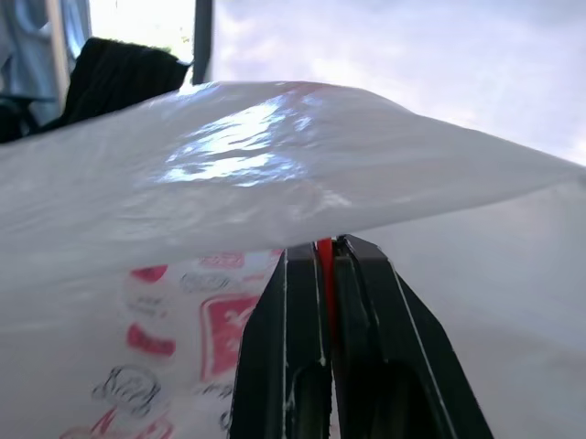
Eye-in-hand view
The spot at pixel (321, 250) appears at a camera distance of 8.0 cm.
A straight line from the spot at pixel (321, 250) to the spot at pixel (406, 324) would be 2.4 cm long.
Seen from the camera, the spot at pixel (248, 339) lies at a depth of 6.4 cm.
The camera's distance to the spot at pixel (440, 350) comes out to 6.2 cm.
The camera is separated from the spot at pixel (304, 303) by 6.5 cm.
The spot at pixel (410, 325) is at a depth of 6.5 cm.
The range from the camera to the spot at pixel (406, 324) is 6.5 cm.
